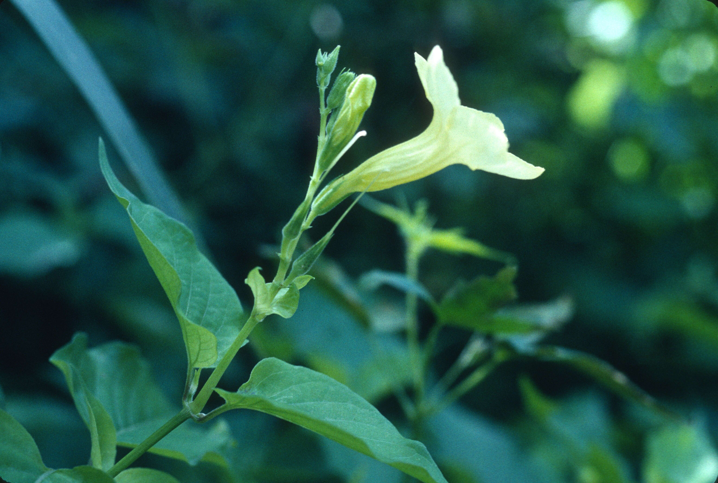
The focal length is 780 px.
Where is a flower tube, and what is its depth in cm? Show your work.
Position in the image: (435, 144)
Edges: (314, 200), (497, 118)
Size in pixels = sqrt((497 - 314)^2 + (200 - 118)^2) = 201 px
Real size: about 3.5 cm
Distance from the camera = focal length * real size / size in pixels = 780 * 3.5 / 201 = 13.6 cm
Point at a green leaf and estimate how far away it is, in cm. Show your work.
Position in the image: (184, 277)
Edges: (102, 141), (227, 348)
Size in pixels = sqrt((227 - 102)^2 + (348 - 141)^2) = 242 px
Real size: about 4.3 cm
Distance from the camera = focal length * real size / size in pixels = 780 * 4.3 / 242 = 13.9 cm
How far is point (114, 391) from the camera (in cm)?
16.1
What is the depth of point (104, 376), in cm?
16.0
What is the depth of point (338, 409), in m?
0.12
